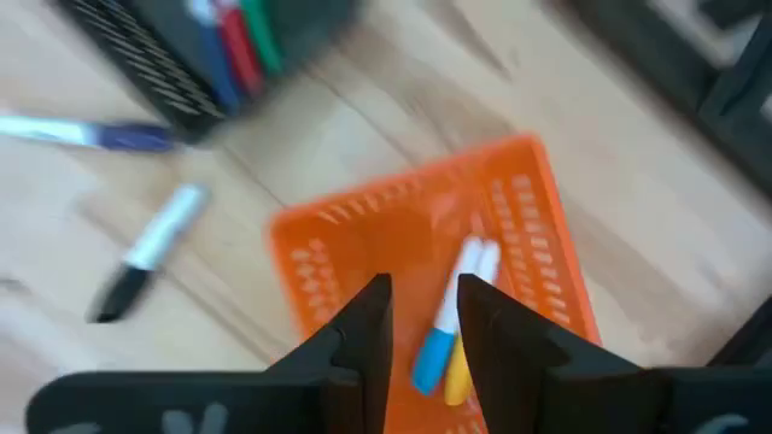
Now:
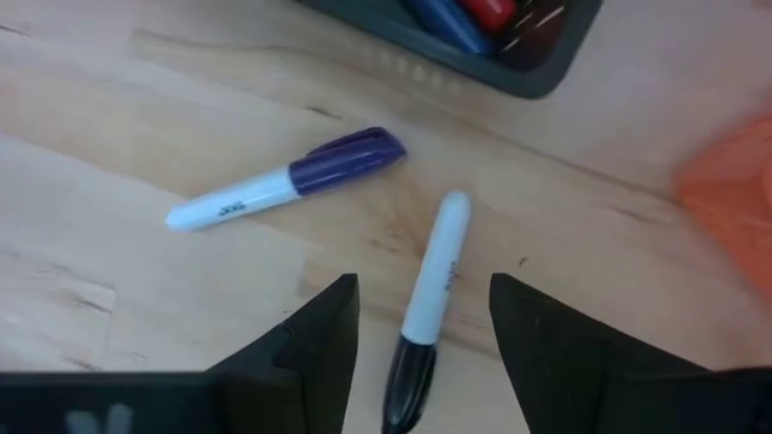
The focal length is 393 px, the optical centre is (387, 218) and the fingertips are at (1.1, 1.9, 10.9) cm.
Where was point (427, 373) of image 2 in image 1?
[135, 289]
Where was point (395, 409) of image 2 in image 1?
[110, 308]
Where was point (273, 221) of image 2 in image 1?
[75, 155]
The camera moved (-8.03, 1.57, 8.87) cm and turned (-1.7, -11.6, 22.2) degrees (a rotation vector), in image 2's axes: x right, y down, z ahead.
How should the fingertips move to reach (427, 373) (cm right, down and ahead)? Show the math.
Same point in image 1: (135, 289)
Lens distortion: small
Without the rotation = (135, 289) rotated by (1.7, 11.6, -22.2) degrees = (273, 338)
Disparity in x = 273 − 427 = -154 px
Pixels from centre = 273 − 387 = -114 px
Depth = (focal length × move right − pixels from centre × move ahead) / disparity = (393 × (-8.03) − (-114) × 8.87) / (-154) = (-3155.79 − (-1011.18)) / (-154) = -2144.61 / (-154) = 13.9 cm
Right of the camera = (x − centre x) × depth / focal length = (427 − 387) × 13.9 / 393 = 1.4 cm
Down from the camera = (y − centre y) × depth / focal length = (373 − 218) × 13.9 / 393 = 5.5 cm
From the fingertips = (right, down, depth) − fingertips = (1.4, 5.5, 13.9) − (1.1, 1.9, 10.9) = (0.3, 3.6, 3.0) cm
Would closing now pinch that exact spot? no
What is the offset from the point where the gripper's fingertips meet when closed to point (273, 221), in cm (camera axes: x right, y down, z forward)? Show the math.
Same point in image 1: (75, 155)
Lens distortion: small
Without the rotation = (75, 155) rotated by (1.7, 11.6, -22.2) degrees = (184, 245)
Disparity in x = 184 − 273 = -89 px
Pixels from centre = 184 − 387 = -203 px
Depth = (focal length × move right − pixels from centre × move ahead) / disparity = (393 × (-8.03) − (-203) × 8.87) / (-89) = (-3155.79 − (-1800.61)) / (-89) = -1355.18 / (-89) = 15.2 cm
Right of the camera = (x − centre x) × depth / focal length = (273 − 387) × 15.2 / 393 = -4.4 cm
Down from the camera = (y − centre y) × depth / focal length = (221 − 218) × 15.2 / 393 = 0.1 cm
From the fingertips = (right, down, depth) − fingertips = (-4.4, 0.1, 15.2) − (1.1, 1.9, 10.9) = (-5.5, -1.8, 4.3) cm
Would closing now pinch that exact spot? no
